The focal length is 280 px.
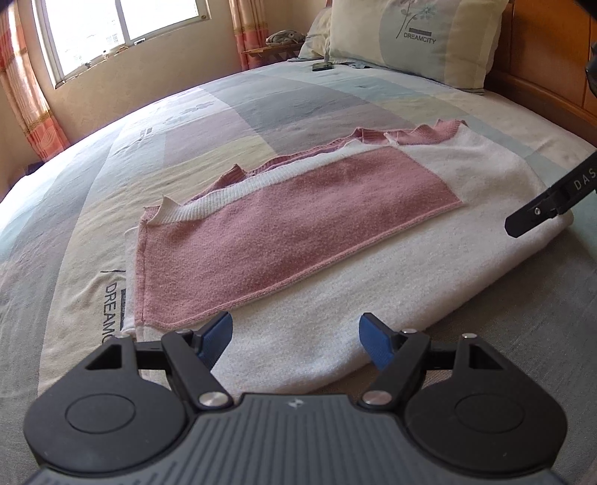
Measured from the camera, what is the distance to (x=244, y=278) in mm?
204

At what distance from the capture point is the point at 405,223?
218 millimetres

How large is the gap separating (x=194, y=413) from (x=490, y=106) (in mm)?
777

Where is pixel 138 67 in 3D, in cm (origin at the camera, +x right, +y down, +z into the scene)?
(-130.6, -153.9, 166.4)

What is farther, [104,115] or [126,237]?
[104,115]

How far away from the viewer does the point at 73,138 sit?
5.653 ft

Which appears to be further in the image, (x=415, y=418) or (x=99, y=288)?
(x=99, y=288)

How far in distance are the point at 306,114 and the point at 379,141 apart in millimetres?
194

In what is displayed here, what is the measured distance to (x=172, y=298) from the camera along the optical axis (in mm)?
203

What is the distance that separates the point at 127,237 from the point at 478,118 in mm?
649

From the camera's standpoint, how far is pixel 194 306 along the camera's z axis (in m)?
0.196

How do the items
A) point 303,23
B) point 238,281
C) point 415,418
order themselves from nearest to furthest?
1. point 415,418
2. point 238,281
3. point 303,23

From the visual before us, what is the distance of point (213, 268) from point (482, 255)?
0.700 feet

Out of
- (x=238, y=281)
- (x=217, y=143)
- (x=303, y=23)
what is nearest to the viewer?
(x=238, y=281)

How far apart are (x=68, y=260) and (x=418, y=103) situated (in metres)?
0.707

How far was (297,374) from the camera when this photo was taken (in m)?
0.152

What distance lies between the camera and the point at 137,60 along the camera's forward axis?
1.619 m

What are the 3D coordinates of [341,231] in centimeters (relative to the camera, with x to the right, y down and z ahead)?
(3.6, -1.7, 21.9)

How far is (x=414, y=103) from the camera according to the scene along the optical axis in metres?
0.499

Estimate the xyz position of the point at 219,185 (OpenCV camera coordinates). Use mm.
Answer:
(-90, -79, 318)

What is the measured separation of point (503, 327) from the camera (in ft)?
0.515

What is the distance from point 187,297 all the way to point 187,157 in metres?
0.321

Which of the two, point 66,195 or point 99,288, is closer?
point 99,288
